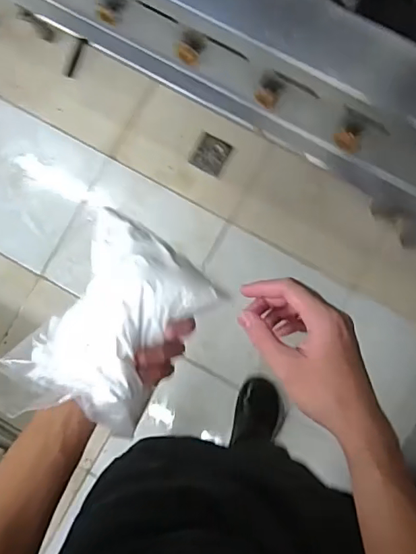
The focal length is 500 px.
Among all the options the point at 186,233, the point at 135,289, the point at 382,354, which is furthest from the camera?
the point at 186,233

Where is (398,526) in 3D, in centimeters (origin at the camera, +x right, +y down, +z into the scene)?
(14.6, 19.3, 38.1)

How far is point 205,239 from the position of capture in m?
1.505

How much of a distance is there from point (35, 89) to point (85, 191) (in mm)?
440

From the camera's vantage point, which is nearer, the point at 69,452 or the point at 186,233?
the point at 69,452

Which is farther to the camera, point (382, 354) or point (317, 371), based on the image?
point (382, 354)

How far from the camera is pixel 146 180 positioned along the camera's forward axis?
4.873 ft

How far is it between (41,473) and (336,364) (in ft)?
0.878

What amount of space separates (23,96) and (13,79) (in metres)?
0.058

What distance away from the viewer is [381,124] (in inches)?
29.93

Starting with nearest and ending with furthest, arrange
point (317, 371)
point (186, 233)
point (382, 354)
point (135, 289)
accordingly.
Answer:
point (317, 371) → point (135, 289) → point (382, 354) → point (186, 233)

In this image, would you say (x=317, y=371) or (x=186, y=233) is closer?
(x=317, y=371)

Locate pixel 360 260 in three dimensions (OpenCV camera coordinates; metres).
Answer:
(0.438, -0.046, 1.427)

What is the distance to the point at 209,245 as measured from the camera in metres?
1.502

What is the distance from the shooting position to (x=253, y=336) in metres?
0.424

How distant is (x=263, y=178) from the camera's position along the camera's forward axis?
1.459 meters

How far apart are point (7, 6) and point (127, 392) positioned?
1500mm

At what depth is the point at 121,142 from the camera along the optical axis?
1.479 metres

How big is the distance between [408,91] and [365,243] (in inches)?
28.69

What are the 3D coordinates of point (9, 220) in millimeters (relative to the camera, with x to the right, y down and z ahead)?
(-589, -168, 1497)

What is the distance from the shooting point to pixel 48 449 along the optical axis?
44.3 centimetres

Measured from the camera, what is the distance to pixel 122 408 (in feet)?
1.449

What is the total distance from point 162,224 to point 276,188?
356 millimetres
